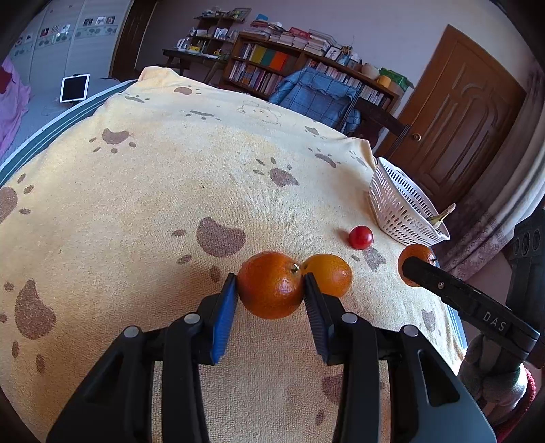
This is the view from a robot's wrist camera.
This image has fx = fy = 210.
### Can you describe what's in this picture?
A black gripper holds a round orange item over a table with a paw-print tablecloth, with another orange item, a small red ball-like item and a white basket nearby, and bookshelves and a wooden door behind.

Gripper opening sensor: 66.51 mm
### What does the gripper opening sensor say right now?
66.51 mm

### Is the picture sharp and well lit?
Yes, the room is evenly lit and the tabletop looks fairly sharp.

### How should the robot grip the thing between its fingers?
Gently, without squeezing too hard.

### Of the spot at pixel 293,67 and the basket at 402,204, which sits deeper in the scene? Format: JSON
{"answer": "spot at pixel 293,67"}

